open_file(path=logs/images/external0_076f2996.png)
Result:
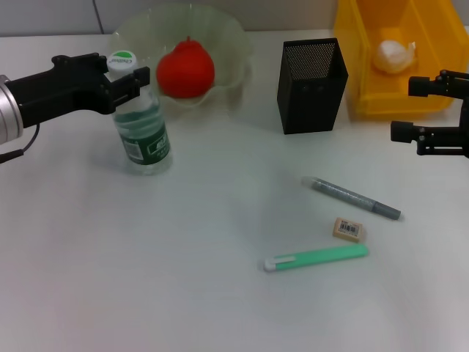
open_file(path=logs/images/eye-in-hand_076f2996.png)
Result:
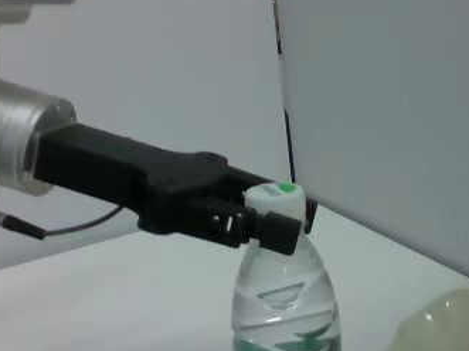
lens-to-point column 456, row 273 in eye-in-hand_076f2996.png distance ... 772 mm
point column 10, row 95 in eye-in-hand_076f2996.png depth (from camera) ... 469 mm
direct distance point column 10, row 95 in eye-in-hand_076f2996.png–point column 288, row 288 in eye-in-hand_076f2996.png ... 179 mm
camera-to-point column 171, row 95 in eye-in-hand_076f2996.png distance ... 957 mm
